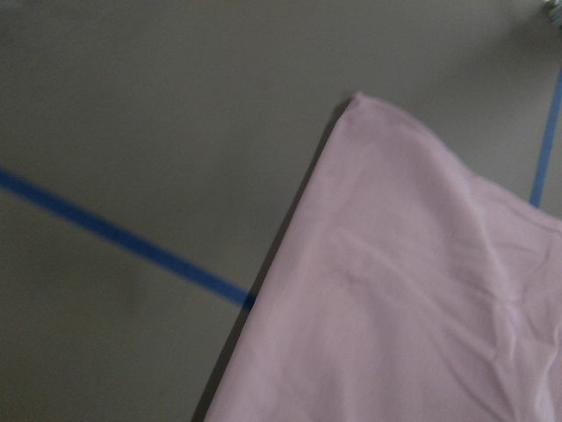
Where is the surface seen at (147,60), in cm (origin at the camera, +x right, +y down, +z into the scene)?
(-8.7, -10.0, 26.6)

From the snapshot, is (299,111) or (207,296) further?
(299,111)

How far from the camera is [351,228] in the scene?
10.89 inches

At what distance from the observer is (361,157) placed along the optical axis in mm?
294

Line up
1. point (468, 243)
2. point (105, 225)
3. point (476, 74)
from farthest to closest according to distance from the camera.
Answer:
point (476, 74), point (468, 243), point (105, 225)

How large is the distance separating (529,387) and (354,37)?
0.29 m

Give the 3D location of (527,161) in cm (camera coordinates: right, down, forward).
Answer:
(20.5, -4.3, 33.9)

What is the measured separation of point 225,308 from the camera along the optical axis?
0.787 feet

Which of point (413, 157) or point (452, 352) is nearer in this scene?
point (452, 352)

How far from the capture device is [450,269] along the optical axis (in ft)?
0.95

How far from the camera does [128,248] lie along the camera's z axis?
9.19 inches

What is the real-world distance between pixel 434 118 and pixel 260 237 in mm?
175

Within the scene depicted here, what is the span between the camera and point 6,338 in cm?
20.6

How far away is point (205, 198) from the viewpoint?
0.25 meters

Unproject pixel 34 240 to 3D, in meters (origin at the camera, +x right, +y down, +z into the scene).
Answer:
(-0.134, 0.015, 0.221)

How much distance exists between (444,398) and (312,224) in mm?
142

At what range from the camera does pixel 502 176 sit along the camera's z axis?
32.8 cm

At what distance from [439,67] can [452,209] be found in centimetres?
12.3

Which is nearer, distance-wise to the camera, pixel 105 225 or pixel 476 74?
pixel 105 225

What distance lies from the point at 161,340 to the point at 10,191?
0.12 meters

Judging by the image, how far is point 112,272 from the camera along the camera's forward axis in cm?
22.8

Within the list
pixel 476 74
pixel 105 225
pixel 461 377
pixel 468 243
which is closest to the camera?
pixel 105 225

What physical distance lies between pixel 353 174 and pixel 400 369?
133 millimetres
